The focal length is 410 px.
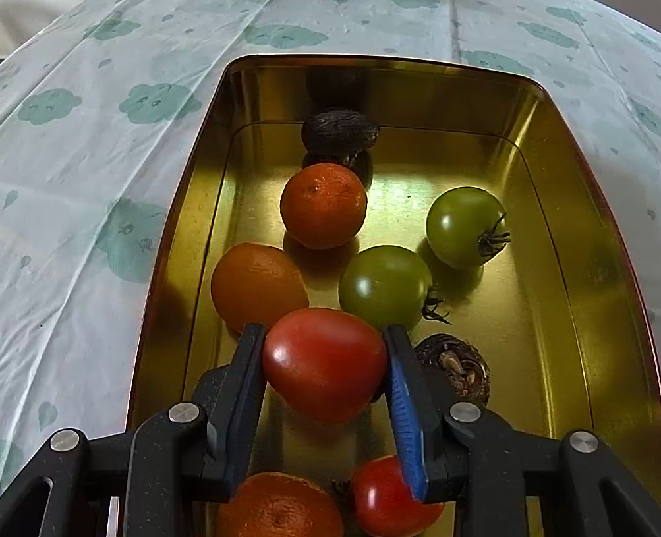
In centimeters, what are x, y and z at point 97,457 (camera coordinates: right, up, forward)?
(-4.8, -4.0, 6.8)

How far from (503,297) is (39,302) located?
22.8 cm

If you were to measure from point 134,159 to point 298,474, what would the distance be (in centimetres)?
19.1

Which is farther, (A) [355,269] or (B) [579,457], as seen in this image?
(A) [355,269]

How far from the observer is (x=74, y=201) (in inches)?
7.77

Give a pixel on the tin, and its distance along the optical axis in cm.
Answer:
(602, 246), 14.8 cm

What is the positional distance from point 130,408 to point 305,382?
0.052 meters

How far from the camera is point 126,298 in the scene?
171mm

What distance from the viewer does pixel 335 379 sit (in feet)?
0.323

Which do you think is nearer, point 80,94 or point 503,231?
point 503,231

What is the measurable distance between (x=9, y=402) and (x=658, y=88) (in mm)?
597

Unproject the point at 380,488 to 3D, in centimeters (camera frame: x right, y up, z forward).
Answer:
(1.6, -6.9, 11.4)

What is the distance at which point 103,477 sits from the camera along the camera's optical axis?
6.4cm

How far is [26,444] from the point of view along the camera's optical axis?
0.430 ft

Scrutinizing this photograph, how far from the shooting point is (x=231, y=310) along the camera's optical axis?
0.148 meters

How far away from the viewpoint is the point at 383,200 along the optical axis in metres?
0.204

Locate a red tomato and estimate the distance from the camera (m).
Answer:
(325,365), 0.099 m

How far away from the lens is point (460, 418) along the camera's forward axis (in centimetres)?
7.7

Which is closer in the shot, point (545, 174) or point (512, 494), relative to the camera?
point (512, 494)
